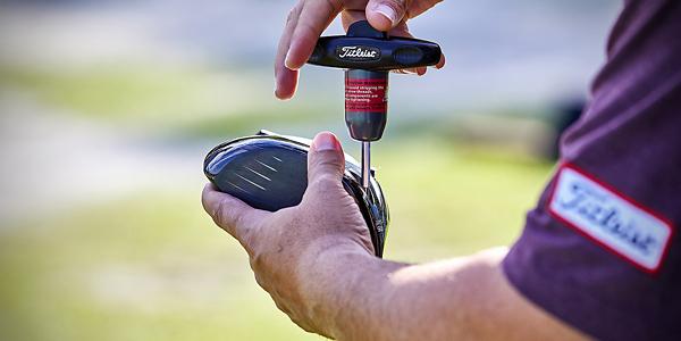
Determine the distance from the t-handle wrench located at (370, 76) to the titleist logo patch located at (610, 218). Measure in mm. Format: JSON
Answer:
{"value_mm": 274}
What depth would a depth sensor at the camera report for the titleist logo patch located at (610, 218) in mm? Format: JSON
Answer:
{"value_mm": 780}
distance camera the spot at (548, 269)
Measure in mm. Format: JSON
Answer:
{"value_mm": 793}
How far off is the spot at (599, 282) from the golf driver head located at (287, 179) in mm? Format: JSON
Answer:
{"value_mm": 300}
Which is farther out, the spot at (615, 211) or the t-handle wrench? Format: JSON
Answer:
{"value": "t-handle wrench"}
